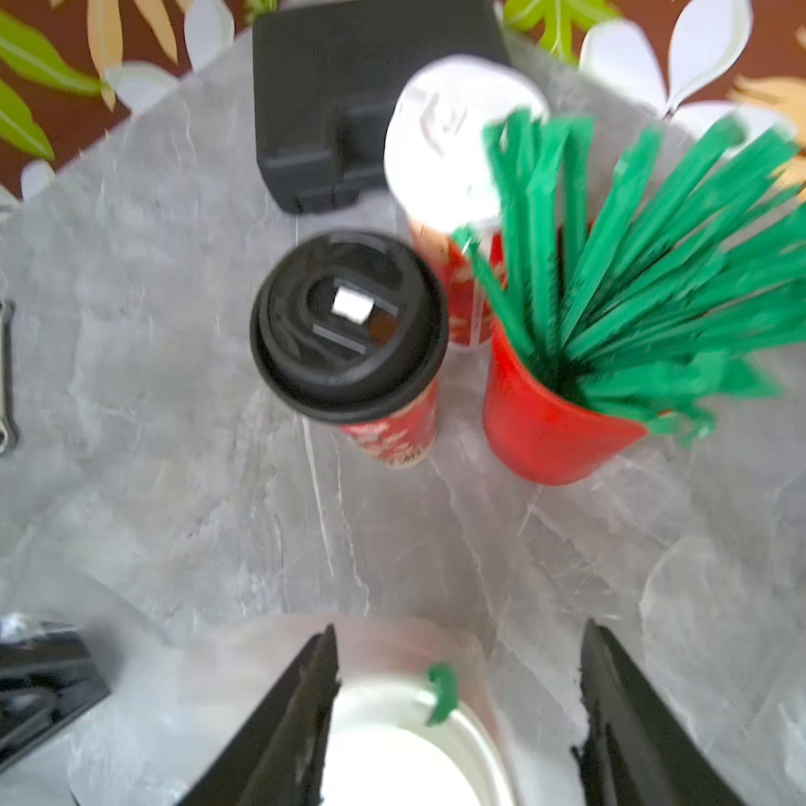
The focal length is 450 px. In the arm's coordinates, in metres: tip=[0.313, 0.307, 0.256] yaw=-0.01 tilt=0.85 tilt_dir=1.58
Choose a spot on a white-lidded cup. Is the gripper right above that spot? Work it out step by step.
White-lidded cup: at (466, 91)
Going straight down, the gripper lands at: (454, 617)
Error right in the picture ≈ 0.005 m
Error up in the picture ≈ 0.236 m
Picture right, in the arm's axes = (cos(yaw), sin(yaw)) = (cos(-0.01), sin(-0.01)) = (1.000, -0.010)
Picture up, in the arm's axes = (-sin(yaw), cos(yaw)) = (0.010, 1.000)
Move = error right · picture right + error up · picture up = 0.005 · (1.000, -0.010) + 0.236 · (0.010, 1.000) = (0.007, 0.236) m
New position = tip + move = (0.313, 0.307) + (0.007, 0.236) = (0.320, 0.543) m
Length of the move = √(0.007² + 0.236²) = 0.236 m
Lined up (within 0.02 m)? 0.236 ≥ 0.02, so no
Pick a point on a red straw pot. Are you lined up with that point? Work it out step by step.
Red straw pot: at (555, 440)
Going straight down, the gripper lands at: (454, 617)
Error right in the picture ≈ 0.055 m
Error up in the picture ≈ 0.087 m
Picture right, in the arm's axes = (cos(yaw), sin(yaw)) = (cos(-0.01), sin(-0.01)) = (1.000, -0.010)
Picture up, in the arm's axes = (-sin(yaw), cos(yaw)) = (0.010, 1.000)
Move = error right · picture right + error up · picture up = 0.055 · (1.000, -0.010) + 0.087 · (0.010, 1.000) = (0.056, 0.086) m
New position = tip + move = (0.313, 0.307) + (0.056, 0.086) = (0.369, 0.393) m
Length of the move = √(0.056² + 0.086²) = 0.103 m
Lined up (within 0.02 m)? 0.103 ≥ 0.02, so no
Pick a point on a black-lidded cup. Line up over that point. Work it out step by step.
Black-lidded cup: at (350, 326)
Going straight down, the gripper lands at: (454, 617)
Error right in the picture ≈ -0.044 m
Error up in the picture ≈ 0.110 m
Picture right, in the arm's axes = (cos(yaw), sin(yaw)) = (cos(-0.01), sin(-0.01)) = (1.000, -0.010)
Picture up, in the arm's axes = (-sin(yaw), cos(yaw)) = (0.010, 1.000)
Move = error right · picture right + error up · picture up = -0.044 · (1.000, -0.010) + 0.110 · (0.010, 1.000) = (-0.043, 0.110) m
New position = tip + move = (0.313, 0.307) + (-0.043, 0.110) = (0.270, 0.417) m
Length of the move = √((-0.043)² + 0.110²) = 0.118 m
Lined up before the move (within 0.02 m)? 0.118 ≥ 0.02, so no
